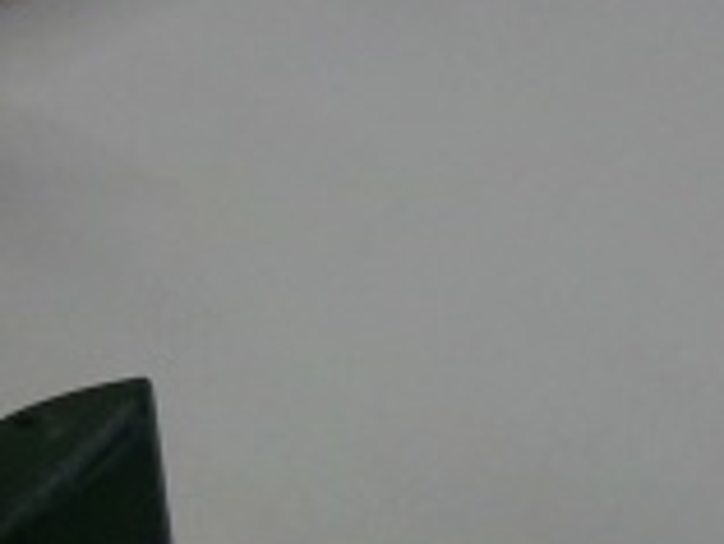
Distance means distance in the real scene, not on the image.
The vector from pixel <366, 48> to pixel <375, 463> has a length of 166 millimetres.
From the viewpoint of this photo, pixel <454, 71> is 303 millimetres away.
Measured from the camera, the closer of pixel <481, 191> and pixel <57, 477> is pixel <57, 477>.
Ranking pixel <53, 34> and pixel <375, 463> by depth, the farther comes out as pixel <53, 34>.
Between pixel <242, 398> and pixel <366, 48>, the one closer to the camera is pixel <242, 398>.
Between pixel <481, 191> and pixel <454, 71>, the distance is 61 millimetres.
